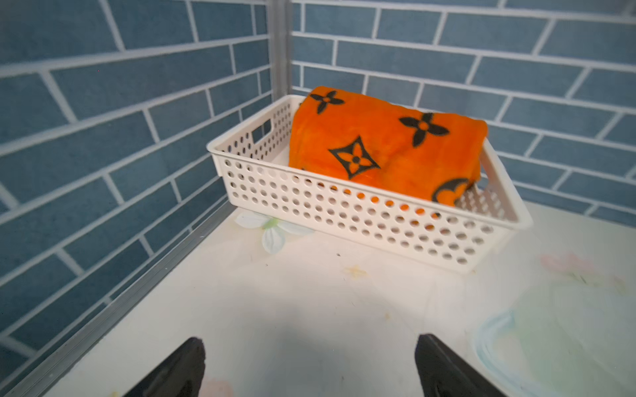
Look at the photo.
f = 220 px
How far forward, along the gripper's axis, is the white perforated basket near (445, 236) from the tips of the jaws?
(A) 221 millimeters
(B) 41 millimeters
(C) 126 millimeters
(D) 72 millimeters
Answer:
(C) 126 millimeters
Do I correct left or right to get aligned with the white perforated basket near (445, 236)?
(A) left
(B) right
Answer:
(B) right
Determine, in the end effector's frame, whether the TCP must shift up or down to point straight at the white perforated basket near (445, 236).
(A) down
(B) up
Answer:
(A) down
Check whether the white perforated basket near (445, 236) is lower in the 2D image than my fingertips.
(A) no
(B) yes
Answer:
(A) no
